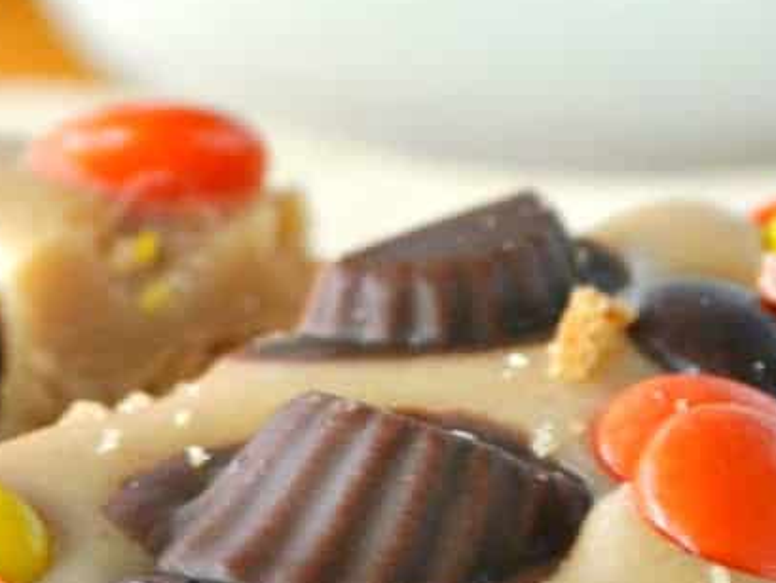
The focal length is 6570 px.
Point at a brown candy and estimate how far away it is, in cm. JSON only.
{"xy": [374, 511], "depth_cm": 31.6}
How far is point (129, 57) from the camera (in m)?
0.429
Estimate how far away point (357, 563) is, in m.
0.315
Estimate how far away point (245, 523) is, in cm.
31.8
